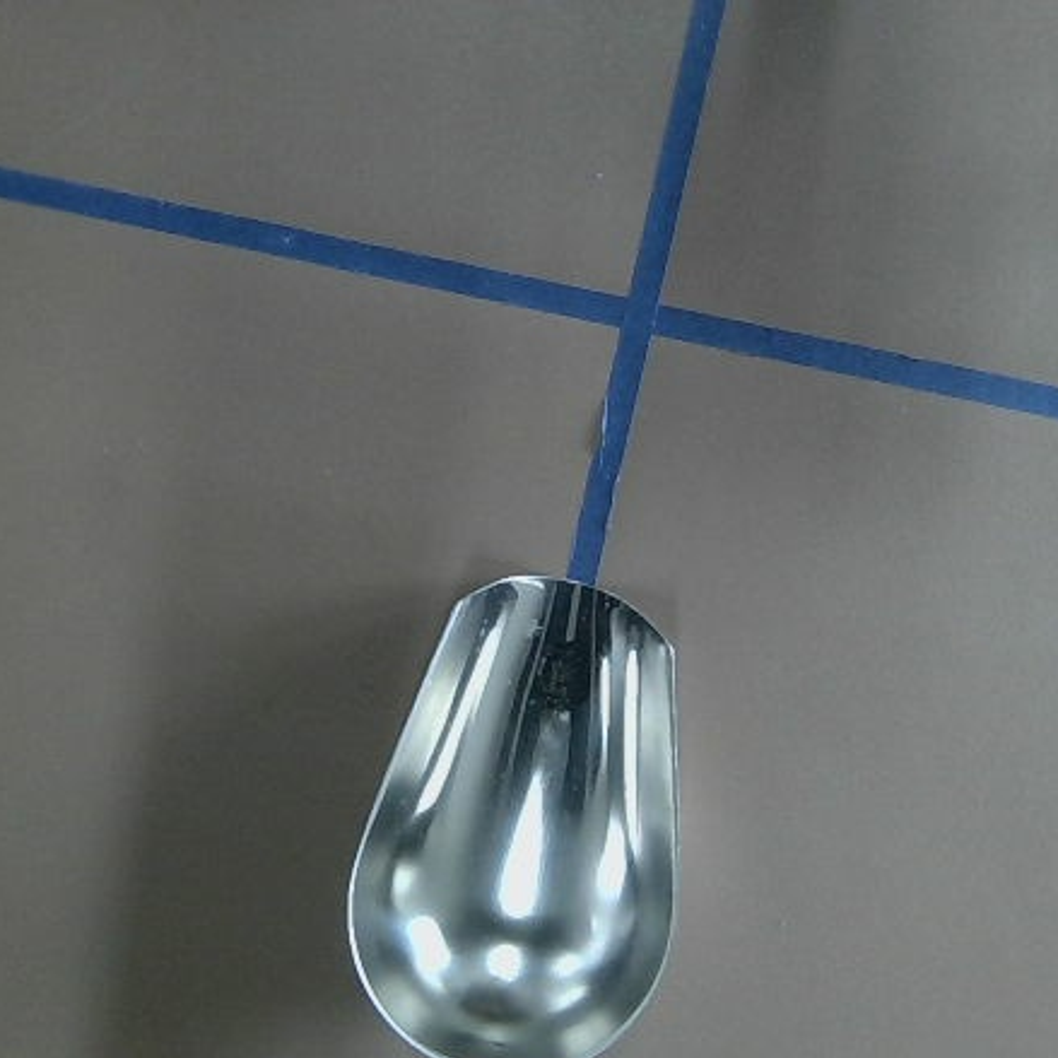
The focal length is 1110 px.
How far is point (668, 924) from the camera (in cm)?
33.9
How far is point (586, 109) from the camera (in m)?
0.36
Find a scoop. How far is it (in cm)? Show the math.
Pixel: (509, 914)
Edges: (355, 866), (676, 866)
Apparent size = 676 - 355 = 321 px
True size ≈ 9.9 cm
Depth = focal length * true size / apparent size = 1110 * 9.9 / 321 = 34.2 cm
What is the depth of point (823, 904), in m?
0.37
